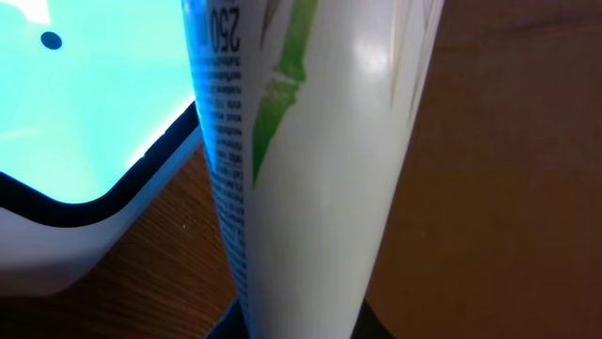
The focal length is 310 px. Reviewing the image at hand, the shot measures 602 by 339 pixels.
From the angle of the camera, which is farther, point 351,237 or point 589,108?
point 589,108

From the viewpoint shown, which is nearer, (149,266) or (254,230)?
(254,230)

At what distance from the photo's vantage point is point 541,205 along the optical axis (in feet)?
0.713

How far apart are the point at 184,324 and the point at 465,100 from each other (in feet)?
0.717

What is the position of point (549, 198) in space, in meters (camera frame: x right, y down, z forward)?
(0.175, 0.021, 0.210)

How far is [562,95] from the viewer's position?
0.160 meters

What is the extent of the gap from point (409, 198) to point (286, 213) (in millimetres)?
233

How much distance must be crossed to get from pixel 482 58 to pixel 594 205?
13.4cm

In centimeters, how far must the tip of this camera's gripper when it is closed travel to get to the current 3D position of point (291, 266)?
3.7

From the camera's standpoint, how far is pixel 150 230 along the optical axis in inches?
6.52

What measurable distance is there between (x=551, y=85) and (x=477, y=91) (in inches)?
1.33

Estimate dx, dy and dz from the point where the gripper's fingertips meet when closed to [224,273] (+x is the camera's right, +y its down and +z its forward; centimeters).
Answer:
(-5.2, 3.9, 11.9)

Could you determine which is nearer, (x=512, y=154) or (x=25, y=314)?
(x=25, y=314)

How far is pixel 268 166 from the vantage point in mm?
60

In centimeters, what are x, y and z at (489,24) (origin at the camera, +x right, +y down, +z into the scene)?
(9.5, -7.1, 15.0)

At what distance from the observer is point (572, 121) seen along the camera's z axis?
16.7cm

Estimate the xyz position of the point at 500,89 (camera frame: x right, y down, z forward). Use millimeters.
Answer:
(114, -44, 170)

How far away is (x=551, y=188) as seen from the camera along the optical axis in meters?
0.203

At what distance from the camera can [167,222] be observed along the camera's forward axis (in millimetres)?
175

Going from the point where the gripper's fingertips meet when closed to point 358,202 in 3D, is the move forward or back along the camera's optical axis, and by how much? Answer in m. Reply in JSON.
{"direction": "back", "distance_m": 0.033}

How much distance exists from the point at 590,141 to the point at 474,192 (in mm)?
77

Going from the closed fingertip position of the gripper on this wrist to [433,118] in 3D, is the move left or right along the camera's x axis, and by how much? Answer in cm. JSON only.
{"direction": "right", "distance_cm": 8.9}

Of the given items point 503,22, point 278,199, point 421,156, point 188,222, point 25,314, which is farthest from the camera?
point 421,156

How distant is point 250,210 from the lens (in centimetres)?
6.3

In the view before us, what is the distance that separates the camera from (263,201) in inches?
2.43

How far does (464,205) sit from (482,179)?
0.117 ft

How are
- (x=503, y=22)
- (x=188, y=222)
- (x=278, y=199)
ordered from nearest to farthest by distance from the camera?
(x=278, y=199) < (x=503, y=22) < (x=188, y=222)
